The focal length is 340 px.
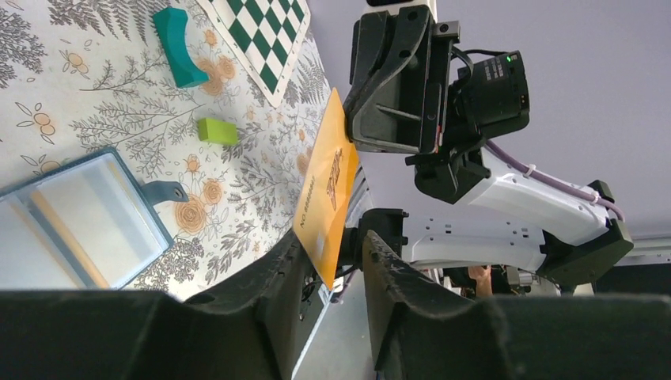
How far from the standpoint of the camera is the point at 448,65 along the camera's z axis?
24.6 centimetres

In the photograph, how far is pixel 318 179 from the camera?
0.499 feet

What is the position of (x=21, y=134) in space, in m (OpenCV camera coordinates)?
(-0.218, -0.041, 0.233)

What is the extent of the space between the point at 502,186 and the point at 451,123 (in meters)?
0.101

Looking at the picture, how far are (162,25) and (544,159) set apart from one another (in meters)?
0.716

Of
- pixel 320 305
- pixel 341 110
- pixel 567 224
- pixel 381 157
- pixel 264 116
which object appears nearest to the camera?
pixel 341 110

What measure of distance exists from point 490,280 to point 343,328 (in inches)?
38.53

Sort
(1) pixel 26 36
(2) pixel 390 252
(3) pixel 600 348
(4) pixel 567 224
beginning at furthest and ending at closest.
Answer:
(4) pixel 567 224
(1) pixel 26 36
(2) pixel 390 252
(3) pixel 600 348

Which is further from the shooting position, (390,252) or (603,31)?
(603,31)

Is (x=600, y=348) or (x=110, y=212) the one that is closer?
(x=600, y=348)

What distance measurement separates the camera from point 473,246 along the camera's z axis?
479 millimetres

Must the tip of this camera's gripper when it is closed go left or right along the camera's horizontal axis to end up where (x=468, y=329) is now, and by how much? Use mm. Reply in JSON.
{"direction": "right", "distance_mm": 16}

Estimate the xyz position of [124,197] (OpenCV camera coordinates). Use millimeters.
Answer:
(-175, 3, 278)

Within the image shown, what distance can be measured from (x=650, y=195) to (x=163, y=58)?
884 millimetres

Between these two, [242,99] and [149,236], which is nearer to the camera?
[149,236]

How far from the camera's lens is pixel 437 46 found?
24.8 centimetres

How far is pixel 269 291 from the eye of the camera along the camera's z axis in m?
0.079

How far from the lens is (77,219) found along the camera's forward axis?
0.244m

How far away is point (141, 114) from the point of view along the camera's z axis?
319mm

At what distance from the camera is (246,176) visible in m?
0.446

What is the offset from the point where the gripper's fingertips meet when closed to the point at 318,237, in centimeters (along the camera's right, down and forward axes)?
(-0.6, 0.0, -0.4)

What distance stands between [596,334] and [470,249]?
485 millimetres

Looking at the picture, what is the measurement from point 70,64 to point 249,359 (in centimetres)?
31.8

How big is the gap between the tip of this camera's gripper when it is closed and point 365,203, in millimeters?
689

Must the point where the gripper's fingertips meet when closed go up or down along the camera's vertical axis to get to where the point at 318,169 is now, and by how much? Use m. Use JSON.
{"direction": "up", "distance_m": 0.029}

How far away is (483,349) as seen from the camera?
0.106ft

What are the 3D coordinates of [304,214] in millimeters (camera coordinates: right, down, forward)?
(-13, 8, 137)
